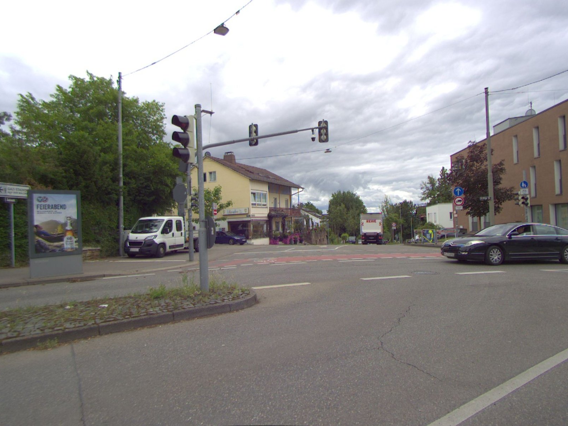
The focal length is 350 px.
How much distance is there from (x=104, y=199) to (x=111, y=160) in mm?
2173

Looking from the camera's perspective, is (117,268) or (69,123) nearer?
(117,268)

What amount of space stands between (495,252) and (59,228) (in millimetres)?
14460

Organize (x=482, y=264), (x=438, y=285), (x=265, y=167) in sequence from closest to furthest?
(x=438, y=285), (x=482, y=264), (x=265, y=167)

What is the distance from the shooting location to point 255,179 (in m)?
40.4

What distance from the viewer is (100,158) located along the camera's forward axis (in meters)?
18.8

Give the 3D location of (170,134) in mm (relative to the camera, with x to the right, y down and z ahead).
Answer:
(-2058, -1362, 6252)

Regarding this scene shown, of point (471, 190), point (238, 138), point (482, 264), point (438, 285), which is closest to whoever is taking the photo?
point (438, 285)

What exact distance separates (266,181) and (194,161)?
39.9 metres

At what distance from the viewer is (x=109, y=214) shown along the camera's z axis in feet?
62.1

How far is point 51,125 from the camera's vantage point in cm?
2201

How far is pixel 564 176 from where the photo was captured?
88.3ft

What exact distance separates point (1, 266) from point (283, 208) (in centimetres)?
3952

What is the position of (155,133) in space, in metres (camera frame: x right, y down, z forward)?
(-9.22, -5.48, 24.68)

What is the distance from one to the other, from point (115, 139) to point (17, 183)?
8529 mm

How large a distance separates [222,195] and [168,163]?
18.7 m

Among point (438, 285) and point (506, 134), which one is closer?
point (438, 285)

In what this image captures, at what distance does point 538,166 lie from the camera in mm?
29745

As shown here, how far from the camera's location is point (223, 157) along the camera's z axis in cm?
4414

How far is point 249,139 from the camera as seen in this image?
1619 centimetres

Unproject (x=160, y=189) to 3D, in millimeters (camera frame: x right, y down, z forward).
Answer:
(-7791, -1418, 21696)

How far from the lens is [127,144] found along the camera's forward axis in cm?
2120

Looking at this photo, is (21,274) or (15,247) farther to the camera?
(15,247)
